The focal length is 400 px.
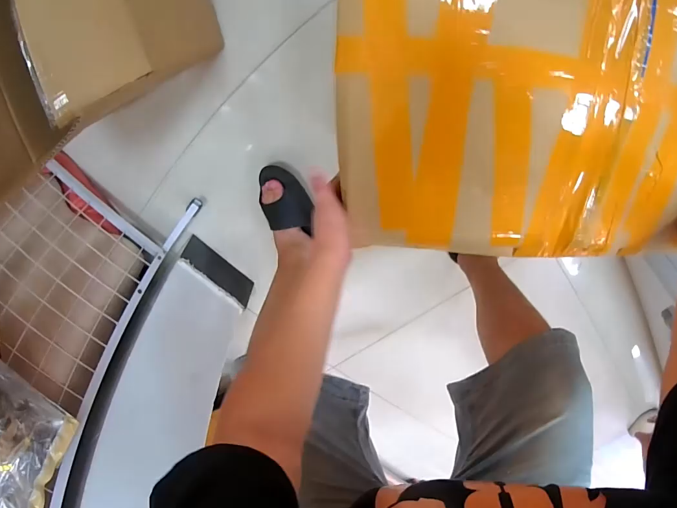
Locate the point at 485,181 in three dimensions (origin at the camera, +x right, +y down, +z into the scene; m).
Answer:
(0.181, -0.094, 0.474)

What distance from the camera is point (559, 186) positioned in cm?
45.9

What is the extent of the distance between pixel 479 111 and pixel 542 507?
0.41 m

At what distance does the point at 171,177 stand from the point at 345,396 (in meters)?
0.69

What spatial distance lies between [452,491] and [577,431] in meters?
0.31

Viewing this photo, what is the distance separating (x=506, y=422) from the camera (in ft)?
1.71

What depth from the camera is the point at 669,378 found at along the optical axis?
0.943ft

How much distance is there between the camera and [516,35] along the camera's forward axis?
354 millimetres

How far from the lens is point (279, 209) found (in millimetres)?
902

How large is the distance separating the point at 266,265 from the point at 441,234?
25.74 inches

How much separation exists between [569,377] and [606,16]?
20.00 inches

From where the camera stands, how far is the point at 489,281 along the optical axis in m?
0.80

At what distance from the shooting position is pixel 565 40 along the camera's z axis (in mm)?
339

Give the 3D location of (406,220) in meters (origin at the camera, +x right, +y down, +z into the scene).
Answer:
(0.092, -0.046, 0.540)

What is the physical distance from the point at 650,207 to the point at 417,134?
36.8cm

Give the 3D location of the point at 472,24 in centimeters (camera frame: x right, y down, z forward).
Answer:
(12.6, -24.8, 35.8)

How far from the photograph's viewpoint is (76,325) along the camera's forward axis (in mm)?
711

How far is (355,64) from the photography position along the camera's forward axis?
0.42 metres
